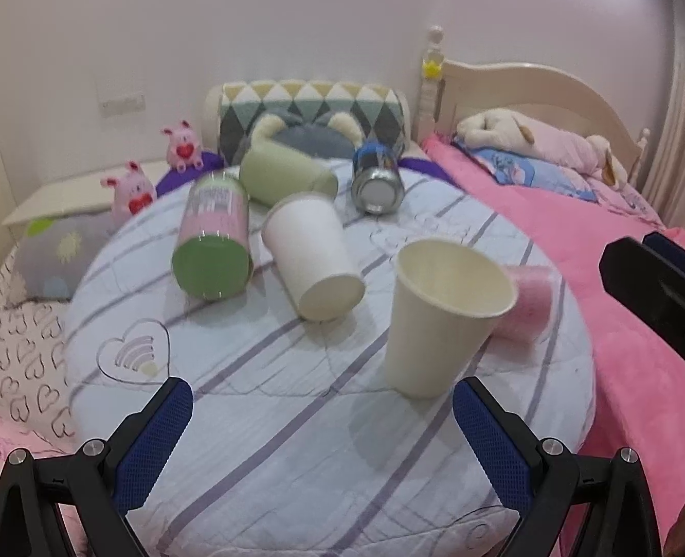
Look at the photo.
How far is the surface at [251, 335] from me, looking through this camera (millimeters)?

Approx. 224mm

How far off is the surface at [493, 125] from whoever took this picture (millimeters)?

Approx. 1063mm

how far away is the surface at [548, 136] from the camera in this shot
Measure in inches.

Approx. 42.9in

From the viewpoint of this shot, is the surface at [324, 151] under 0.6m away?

No

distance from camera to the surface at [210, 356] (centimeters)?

Approx. 20.5cm

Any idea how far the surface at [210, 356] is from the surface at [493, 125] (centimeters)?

Approx. 129.7cm

